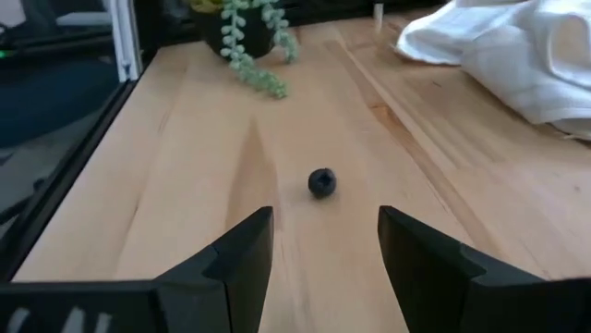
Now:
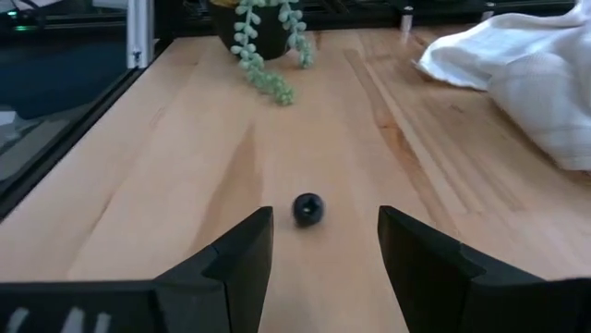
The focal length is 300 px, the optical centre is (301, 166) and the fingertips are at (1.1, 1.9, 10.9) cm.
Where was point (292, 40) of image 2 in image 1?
[277, 37]
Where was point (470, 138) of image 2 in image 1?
[451, 107]
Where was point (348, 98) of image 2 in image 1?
[337, 85]
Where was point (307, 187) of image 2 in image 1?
[317, 165]
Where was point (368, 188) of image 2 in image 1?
[371, 160]
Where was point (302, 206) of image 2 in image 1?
[316, 181]
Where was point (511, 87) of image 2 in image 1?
[481, 59]
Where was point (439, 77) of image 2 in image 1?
[416, 57]
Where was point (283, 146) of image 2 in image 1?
[287, 135]
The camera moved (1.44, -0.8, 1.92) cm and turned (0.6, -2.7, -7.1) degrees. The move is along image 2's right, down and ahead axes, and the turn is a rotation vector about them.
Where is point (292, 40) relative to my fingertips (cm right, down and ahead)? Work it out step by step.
In image 1: (277, 37)
Lens distortion: small
With the camera's turn undone = (277, 37) rotated by (-0.6, 2.7, 7.1) degrees = (307, 40)
Shift in x = 307 - 292 = 15 px
Pixels from centre = 307 - 301 = 6 px
Depth = (focal length * move right - pixels from centre * move ahead) / shift = (300 * 1.44 - 6 * 1.92) / 15 = (432 - 11.52) / 15 = 420.48 / 15 = 28.0 cm
Right of the camera ≈ -0.9 cm
Down from the camera ≈ -11.9 cm
Offset = (right, down, depth) - fingertips = (-0.9, -11.9, 28.0) - (1.1, 1.9, 10.9) = (-2.0, -13.8, 17.1) cm
Between the fingers? no
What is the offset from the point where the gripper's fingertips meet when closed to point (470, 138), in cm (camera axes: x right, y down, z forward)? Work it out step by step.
In image 1: (451, 107)
Lens distortion: small
With the camera's turn undone = (451, 107) rotated by (-0.6, 2.7, 7.1) degrees = (475, 129)
Shift in y = 129 - 138 = -9 px, too small to triangulate
Estimated depth ≈ 19.6 cm
Right of the camera = (x - centre x) * depth / focal length = (470 - 301) * 19.6 / 300 = 11.0 cm
Down from the camera = (y - centre y) * depth / focal length = (138 - 166) * 19.6 / 300 = -1.8 cm
Offset = (right, down, depth) - fingertips = (11.0, -1.8, 19.6) - (1.1, 1.9, 10.9) = (9.9, -3.7, 8.7) cm
Between the fingers? no
